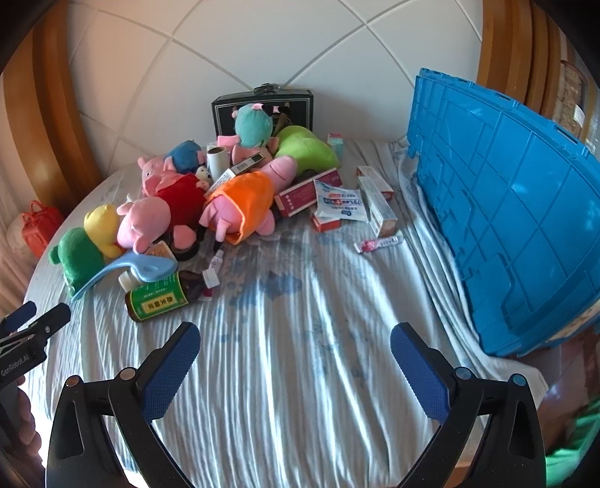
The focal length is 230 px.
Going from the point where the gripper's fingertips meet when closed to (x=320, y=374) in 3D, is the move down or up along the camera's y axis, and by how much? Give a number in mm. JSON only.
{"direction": "down", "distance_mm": 119}

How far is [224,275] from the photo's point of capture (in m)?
0.382

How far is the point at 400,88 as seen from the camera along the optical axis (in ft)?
1.939

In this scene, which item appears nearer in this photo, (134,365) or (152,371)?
(152,371)

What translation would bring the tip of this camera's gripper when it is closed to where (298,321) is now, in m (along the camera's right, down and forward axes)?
(0.002, 0.058, 0.199)

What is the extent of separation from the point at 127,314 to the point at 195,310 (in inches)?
5.57

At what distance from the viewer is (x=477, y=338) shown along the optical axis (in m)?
0.260

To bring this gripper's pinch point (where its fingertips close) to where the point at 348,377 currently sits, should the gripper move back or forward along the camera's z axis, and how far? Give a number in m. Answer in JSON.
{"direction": "forward", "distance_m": 0.144}

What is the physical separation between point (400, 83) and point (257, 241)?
0.734 metres

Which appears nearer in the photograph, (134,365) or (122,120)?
(134,365)

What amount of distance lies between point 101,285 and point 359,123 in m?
0.914

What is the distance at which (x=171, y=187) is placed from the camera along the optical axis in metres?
0.401

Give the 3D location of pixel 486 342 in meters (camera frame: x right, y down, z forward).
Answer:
(0.281, 0.127, 0.237)

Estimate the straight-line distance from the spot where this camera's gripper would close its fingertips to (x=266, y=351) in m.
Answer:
0.198

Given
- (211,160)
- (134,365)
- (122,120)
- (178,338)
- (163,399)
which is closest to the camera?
(163,399)

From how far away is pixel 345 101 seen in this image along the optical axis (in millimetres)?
656

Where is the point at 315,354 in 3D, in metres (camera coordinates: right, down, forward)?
(0.025, 0.133, 0.296)

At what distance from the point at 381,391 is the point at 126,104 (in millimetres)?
1159

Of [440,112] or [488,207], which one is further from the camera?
[440,112]

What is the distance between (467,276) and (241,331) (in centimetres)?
38.0

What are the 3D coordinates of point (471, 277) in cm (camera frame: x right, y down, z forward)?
(29.0, 3.4, 30.2)

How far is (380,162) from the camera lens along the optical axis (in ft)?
2.159

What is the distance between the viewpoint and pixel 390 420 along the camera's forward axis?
227mm

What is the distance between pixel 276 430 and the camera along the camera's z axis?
0.227m

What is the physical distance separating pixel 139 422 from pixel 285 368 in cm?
26.2

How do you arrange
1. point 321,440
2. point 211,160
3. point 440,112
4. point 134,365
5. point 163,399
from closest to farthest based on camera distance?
point 163,399 < point 321,440 < point 134,365 < point 440,112 < point 211,160

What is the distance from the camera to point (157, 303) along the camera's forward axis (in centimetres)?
29.7
